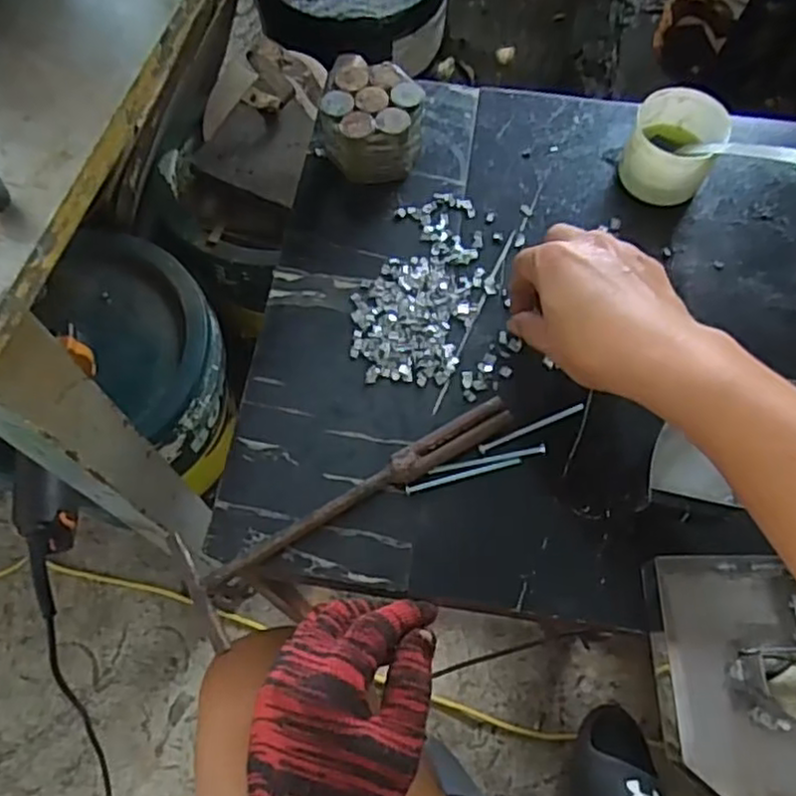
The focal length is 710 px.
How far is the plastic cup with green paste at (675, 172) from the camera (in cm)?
52.4
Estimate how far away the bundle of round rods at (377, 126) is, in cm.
53.2
